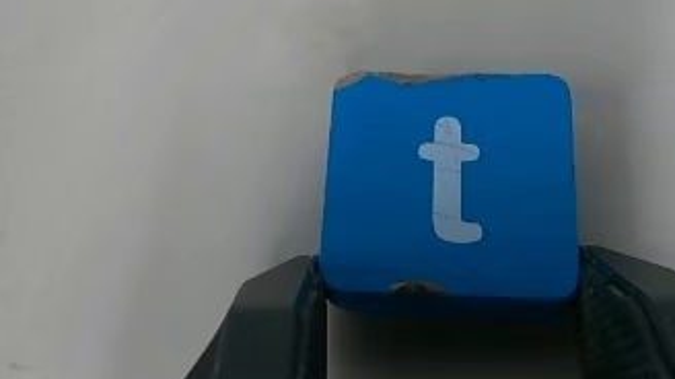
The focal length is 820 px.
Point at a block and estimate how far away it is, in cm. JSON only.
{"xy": [449, 188], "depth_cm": 9.3}
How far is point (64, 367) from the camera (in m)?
0.105
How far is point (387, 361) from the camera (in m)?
0.103
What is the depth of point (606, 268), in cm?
8.6
